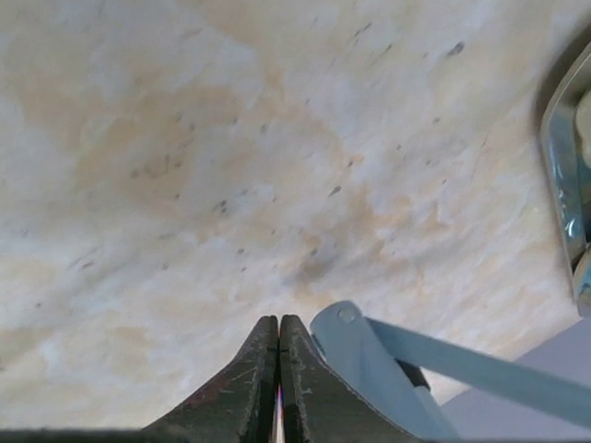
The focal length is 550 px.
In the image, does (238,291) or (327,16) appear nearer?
(327,16)

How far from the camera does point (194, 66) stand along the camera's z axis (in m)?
0.125

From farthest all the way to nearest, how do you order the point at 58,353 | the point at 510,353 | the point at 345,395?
the point at 510,353
the point at 58,353
the point at 345,395

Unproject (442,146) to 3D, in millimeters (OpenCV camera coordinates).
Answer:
(52, -26, 195)

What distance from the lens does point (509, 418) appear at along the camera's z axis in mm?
498

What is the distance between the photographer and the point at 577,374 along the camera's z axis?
51.8 cm

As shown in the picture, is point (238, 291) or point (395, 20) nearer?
point (395, 20)

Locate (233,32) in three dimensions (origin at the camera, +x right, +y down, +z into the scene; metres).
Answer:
(-0.014, -0.042, 0.124)

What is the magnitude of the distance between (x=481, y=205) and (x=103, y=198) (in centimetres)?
16.6

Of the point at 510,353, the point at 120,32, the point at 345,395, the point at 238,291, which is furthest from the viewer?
the point at 510,353

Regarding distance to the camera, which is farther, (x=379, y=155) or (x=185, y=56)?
(x=379, y=155)

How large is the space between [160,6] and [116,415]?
165mm

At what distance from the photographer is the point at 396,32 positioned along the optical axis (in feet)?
0.485

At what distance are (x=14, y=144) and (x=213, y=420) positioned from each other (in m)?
0.078

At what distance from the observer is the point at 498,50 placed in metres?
0.173

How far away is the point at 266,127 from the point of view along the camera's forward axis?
0.149 meters

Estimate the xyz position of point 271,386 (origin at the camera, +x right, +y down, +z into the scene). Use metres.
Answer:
(-0.004, 0.030, 0.097)

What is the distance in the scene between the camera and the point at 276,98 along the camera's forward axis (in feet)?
0.471

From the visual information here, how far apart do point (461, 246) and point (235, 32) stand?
0.566 feet

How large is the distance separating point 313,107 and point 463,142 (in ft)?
0.241

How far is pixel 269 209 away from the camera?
0.567 ft

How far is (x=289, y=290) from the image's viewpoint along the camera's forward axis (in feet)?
0.696

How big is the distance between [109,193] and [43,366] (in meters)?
0.072
